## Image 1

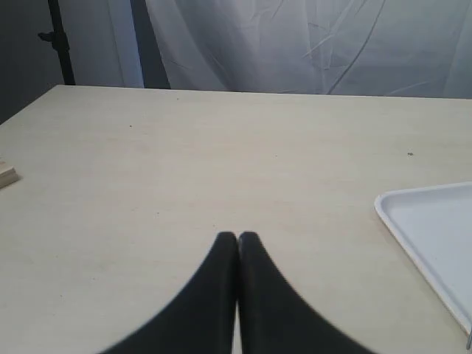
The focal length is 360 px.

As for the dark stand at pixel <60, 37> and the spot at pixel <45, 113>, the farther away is the dark stand at pixel <60, 37>.
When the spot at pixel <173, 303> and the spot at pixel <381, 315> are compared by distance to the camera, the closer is the spot at pixel <173, 303>.
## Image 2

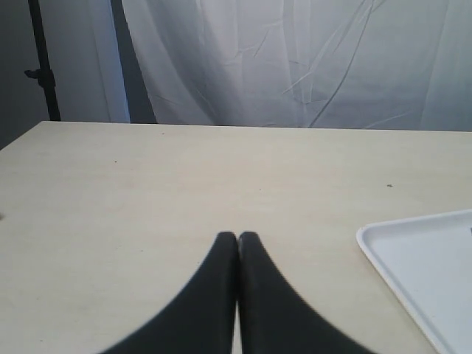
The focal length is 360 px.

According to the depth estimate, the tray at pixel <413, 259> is 37.0 cm from the camera.
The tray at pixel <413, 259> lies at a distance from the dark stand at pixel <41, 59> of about 70.3 cm.
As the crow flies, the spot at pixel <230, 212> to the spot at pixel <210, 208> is 2.5 cm.
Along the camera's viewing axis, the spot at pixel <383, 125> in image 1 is 54.7 cm out.
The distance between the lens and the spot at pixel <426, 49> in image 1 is 71.3 cm.
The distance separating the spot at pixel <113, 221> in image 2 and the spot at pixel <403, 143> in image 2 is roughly 46.7 cm.
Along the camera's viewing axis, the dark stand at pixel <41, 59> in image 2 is 69.8 cm out.
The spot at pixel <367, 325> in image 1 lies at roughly 27.8 cm from the camera.
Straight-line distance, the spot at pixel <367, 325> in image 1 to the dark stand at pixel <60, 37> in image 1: 69.2 cm.
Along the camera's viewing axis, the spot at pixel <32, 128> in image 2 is 65.6 cm out.
